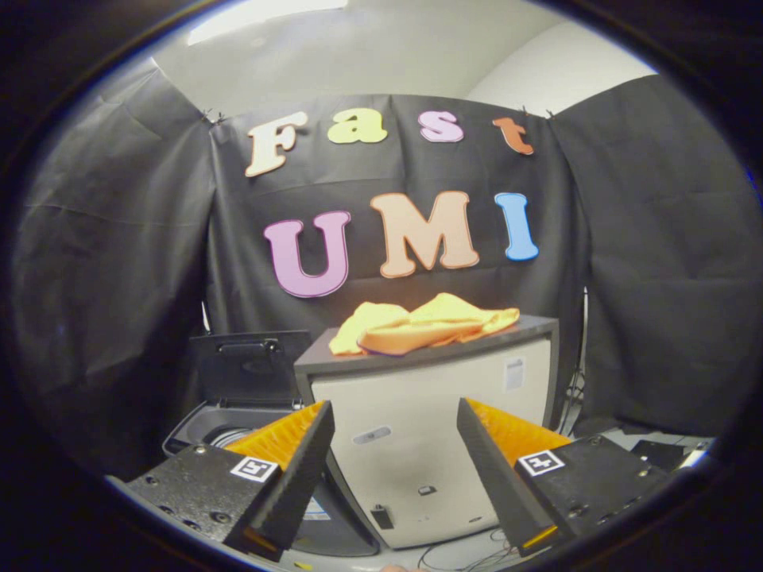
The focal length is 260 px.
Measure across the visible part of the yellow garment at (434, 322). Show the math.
Physical span ≈ 27.7 cm
Edge pixels: (337, 334), (518, 312)
Span in the image = sqrt((518 - 337)^2 + (334 - 312)^2) = 182 px
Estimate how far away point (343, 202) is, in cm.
78.6
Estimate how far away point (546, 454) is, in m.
0.064
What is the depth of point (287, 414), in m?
0.533
